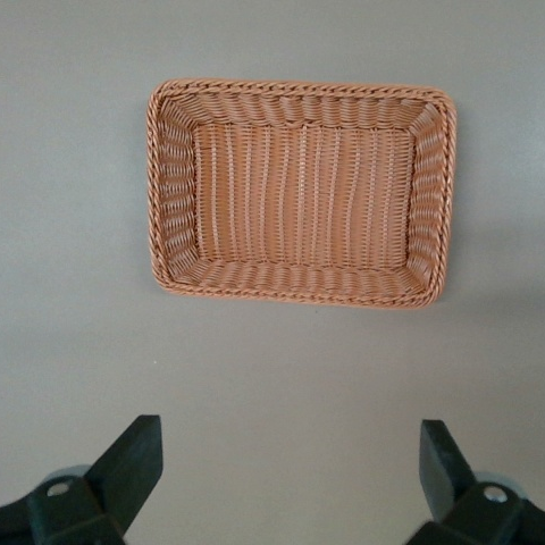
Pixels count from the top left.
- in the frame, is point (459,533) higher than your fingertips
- No.
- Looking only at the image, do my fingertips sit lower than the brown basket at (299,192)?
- Yes.
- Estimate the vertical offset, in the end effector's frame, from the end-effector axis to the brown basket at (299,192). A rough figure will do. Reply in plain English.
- It's 5 inches up.
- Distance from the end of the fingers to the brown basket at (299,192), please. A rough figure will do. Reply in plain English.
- approx 17 inches
